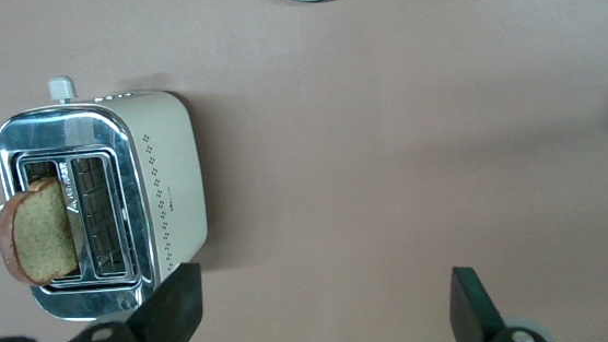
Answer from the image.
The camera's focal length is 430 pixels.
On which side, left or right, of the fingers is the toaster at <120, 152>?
Left.
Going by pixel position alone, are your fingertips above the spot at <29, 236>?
No.
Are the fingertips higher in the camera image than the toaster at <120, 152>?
No.
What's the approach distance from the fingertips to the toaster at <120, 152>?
Roughly 28.4 cm.
